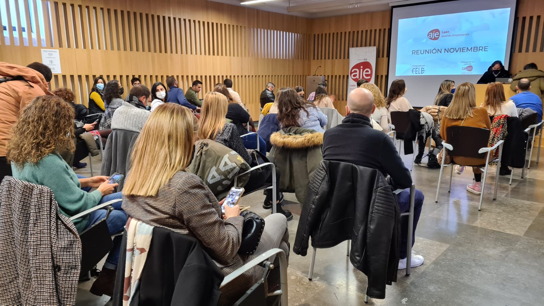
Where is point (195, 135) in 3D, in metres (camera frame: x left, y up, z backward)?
(0.35, 0.08, -1.67)

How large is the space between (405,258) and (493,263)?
701mm

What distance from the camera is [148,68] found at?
8562 millimetres

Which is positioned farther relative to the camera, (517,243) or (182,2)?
(182,2)

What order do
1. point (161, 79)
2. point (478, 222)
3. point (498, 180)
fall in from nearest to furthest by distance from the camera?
point (478, 222)
point (498, 180)
point (161, 79)

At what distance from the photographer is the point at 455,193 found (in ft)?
14.5

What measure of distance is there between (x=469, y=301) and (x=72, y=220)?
2387 millimetres

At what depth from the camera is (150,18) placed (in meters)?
8.52

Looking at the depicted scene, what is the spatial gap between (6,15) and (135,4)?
2.53 meters

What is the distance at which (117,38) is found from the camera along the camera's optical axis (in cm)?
808

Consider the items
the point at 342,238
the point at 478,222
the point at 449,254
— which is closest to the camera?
the point at 342,238

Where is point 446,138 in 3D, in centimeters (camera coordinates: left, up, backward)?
(-194, 16, -405)

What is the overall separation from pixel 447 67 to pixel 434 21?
1.27m

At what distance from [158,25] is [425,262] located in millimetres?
8061

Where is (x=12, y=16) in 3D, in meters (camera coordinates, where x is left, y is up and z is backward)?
(4.71, 2.49, -6.64)

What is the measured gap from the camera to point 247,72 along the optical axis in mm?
10797

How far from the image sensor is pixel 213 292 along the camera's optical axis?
50.4 inches

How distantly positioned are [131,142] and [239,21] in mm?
8142

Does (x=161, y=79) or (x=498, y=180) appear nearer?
(x=498, y=180)

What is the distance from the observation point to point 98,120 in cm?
551

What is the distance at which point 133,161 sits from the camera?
1.52 metres

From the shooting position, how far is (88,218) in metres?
2.10

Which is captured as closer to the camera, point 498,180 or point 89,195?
point 89,195
